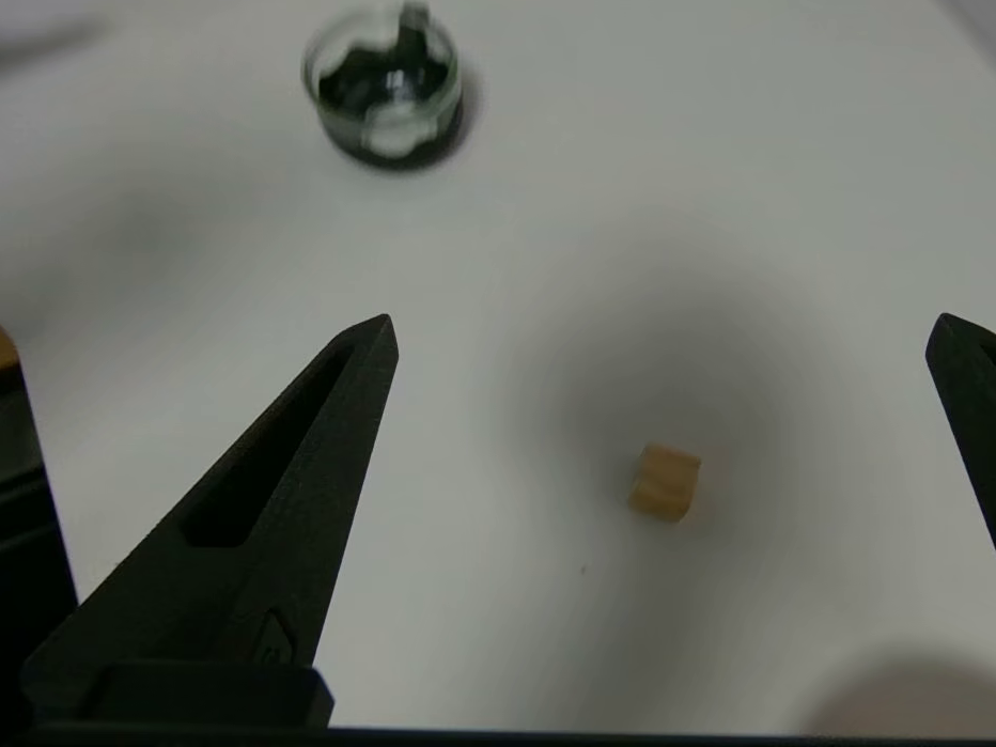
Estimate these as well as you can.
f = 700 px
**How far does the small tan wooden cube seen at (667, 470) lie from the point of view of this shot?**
0.303 m.

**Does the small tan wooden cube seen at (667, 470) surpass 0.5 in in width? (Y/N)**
Y.

